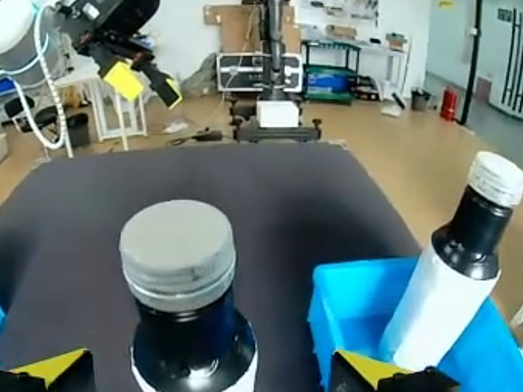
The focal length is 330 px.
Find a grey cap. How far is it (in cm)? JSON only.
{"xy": [177, 244], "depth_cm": 10.6}
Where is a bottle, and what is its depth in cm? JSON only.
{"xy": [455, 275], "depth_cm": 17.7}
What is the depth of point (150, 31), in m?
3.362
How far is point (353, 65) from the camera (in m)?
3.498
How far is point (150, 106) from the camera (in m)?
3.447
